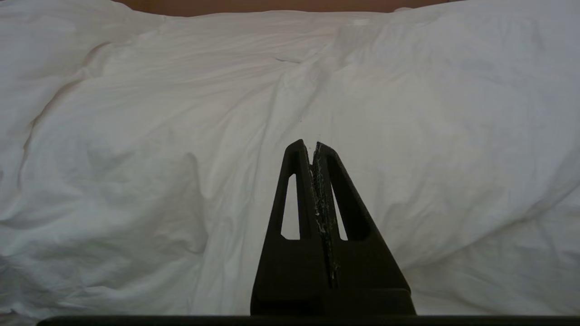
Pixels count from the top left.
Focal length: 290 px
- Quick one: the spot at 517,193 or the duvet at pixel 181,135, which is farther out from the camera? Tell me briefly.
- The duvet at pixel 181,135, by depth.
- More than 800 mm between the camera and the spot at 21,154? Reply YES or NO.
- NO
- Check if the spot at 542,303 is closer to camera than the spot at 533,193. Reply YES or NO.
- NO
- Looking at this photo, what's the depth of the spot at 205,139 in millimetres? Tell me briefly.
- About 404 mm.
